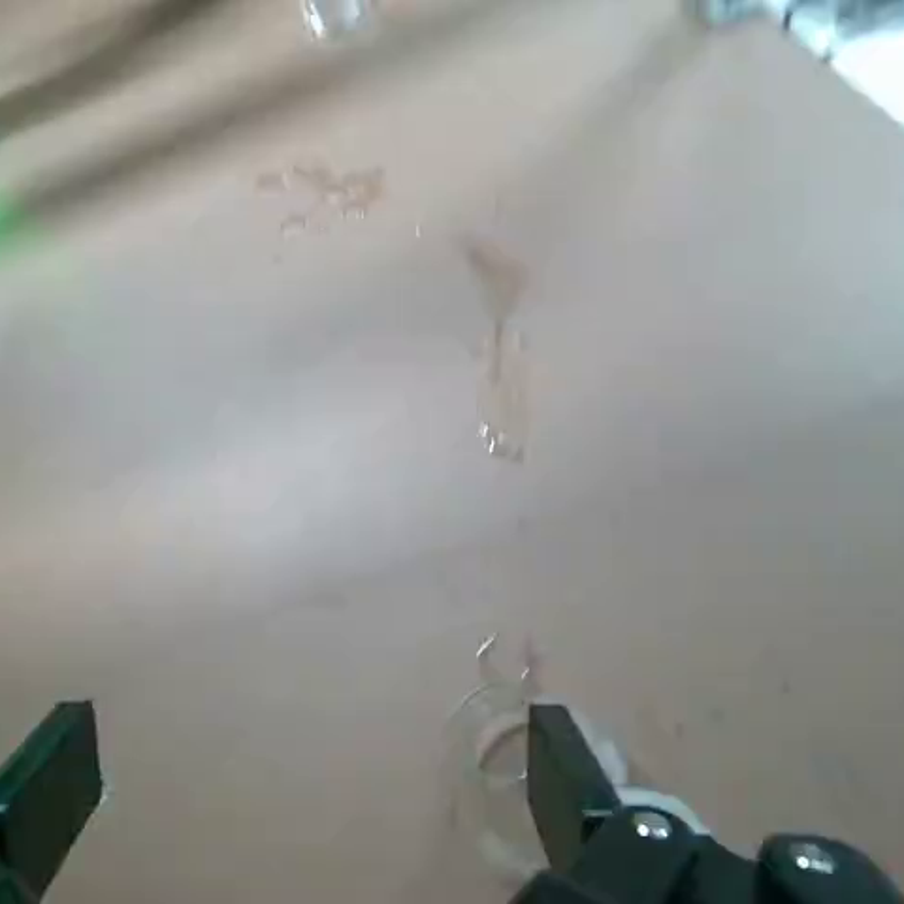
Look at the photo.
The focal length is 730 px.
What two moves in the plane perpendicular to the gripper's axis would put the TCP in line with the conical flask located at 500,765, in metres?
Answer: Aligning the claw with the conical flask located at 500,765 in the end effector's frame takes 0.082 metres to the right and 0.134 metres down.
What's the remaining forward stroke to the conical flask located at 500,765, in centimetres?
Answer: Roughly 21.2 centimetres.
